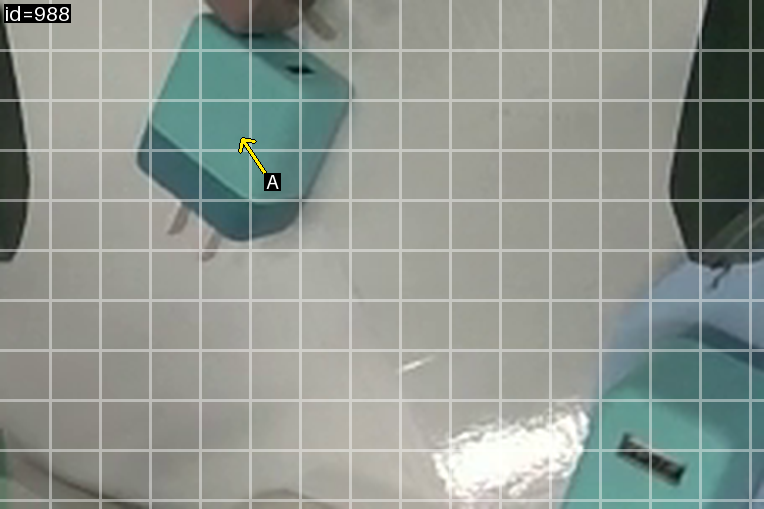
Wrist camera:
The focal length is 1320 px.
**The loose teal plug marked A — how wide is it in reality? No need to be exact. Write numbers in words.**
Four centimetres.

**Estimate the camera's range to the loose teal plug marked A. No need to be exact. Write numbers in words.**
Thirty-two centimetres.

